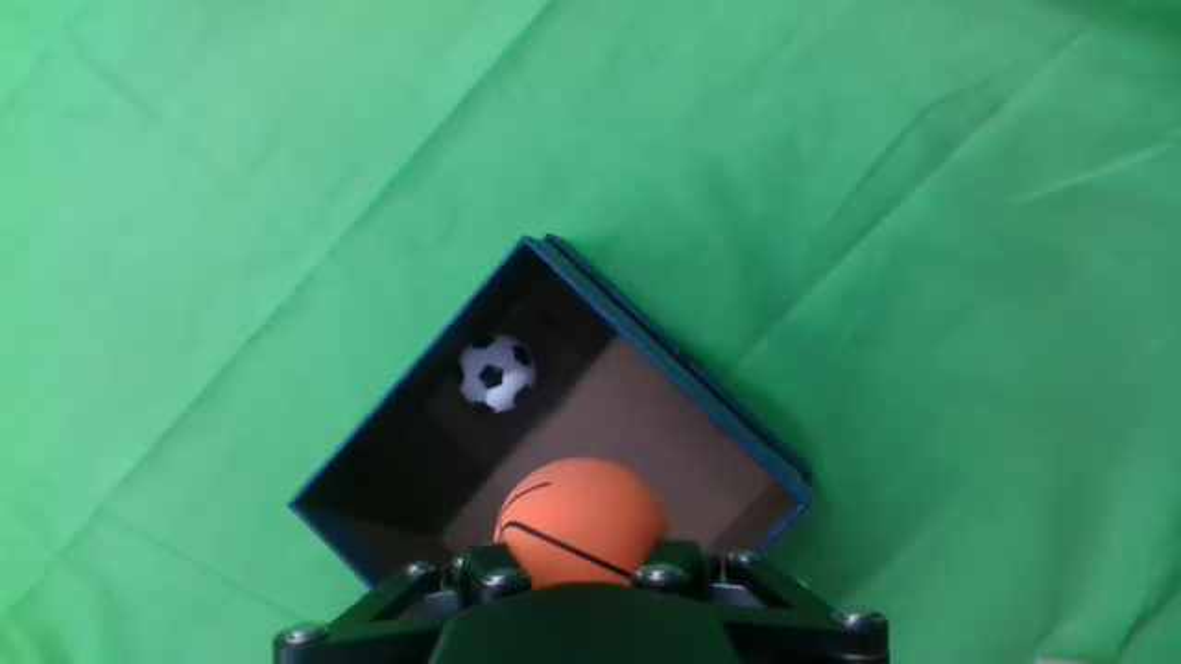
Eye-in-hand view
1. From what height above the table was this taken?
about 15.1 inches
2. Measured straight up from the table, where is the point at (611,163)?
about 0.0 inches
